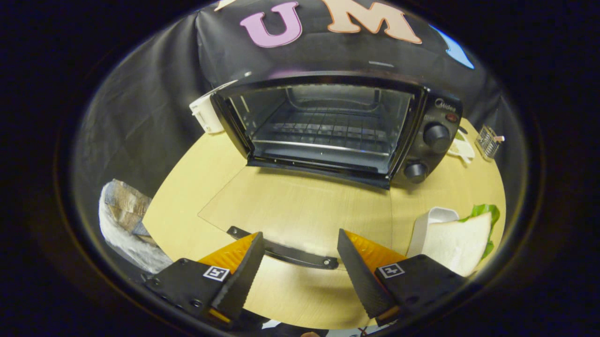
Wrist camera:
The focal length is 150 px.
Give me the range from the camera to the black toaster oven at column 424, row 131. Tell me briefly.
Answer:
It's about 4.7 in away.
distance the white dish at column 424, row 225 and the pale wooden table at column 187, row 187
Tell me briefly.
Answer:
Best guess: 20.3 in.
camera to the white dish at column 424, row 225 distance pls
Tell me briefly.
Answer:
Estimated at 5.4 in.
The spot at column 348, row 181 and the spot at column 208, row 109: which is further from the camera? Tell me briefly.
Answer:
I'd go with the spot at column 208, row 109.
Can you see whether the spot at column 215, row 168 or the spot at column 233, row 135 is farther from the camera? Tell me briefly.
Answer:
I think the spot at column 215, row 168.
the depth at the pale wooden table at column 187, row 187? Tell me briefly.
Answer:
Somewhere near 13.3 in.
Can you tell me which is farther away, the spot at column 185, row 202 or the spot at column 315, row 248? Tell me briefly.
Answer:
Looks like the spot at column 185, row 202.
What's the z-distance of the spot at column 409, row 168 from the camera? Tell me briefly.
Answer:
Roughly 6.7 in from the viewpoint.
